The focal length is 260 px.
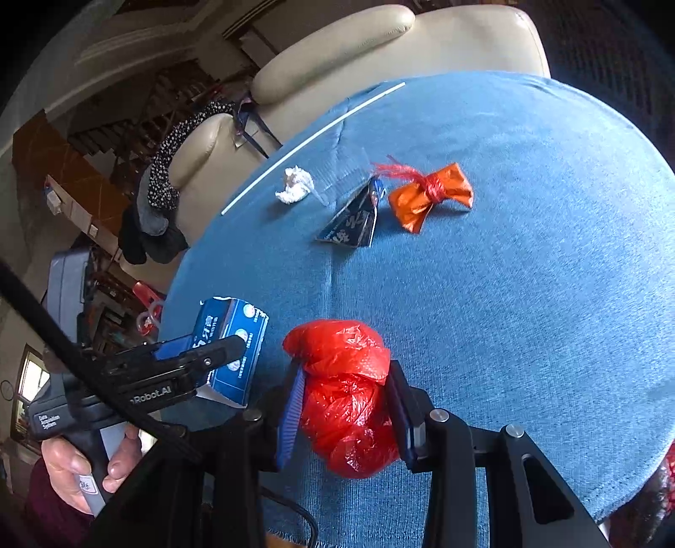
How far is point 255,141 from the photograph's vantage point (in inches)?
27.81

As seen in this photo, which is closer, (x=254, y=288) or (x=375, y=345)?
(x=375, y=345)

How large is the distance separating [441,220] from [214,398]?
9.08 inches

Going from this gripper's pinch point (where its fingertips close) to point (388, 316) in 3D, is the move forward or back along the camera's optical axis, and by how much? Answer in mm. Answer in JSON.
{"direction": "forward", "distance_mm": 45}

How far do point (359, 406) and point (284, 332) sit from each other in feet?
0.46

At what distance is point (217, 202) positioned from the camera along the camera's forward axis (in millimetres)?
930

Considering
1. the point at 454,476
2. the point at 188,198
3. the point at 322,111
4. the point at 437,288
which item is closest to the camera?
the point at 454,476

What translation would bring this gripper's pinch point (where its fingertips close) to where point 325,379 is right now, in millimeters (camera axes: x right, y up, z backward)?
(-8, 3, 26)

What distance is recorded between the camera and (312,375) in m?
0.11

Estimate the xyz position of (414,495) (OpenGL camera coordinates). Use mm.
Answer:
(38, -105, -104)

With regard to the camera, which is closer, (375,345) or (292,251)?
(375,345)

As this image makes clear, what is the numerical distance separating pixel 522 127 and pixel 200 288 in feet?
1.70

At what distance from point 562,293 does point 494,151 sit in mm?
171

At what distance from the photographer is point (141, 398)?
10.2 centimetres

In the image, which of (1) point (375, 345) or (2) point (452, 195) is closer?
(1) point (375, 345)

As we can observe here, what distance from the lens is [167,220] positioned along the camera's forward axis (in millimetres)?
930

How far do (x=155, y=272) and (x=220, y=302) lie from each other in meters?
1.76

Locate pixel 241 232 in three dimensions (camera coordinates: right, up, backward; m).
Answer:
(-0.171, 0.110, -0.410)

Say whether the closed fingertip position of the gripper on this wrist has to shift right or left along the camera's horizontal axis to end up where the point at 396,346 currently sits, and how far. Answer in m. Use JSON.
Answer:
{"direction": "right", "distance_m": 0.033}

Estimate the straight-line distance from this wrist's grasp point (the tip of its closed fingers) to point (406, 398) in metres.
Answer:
0.05

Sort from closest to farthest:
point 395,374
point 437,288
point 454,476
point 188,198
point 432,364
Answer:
point 454,476 < point 395,374 < point 432,364 < point 437,288 < point 188,198

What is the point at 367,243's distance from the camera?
195 mm

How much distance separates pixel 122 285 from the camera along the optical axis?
259.9cm

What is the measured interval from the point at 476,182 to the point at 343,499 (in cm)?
26.2

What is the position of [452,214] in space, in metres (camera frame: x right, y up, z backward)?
(0.089, 0.067, -0.189)

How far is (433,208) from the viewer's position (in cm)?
20.4

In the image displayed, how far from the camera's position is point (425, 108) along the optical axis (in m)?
0.33
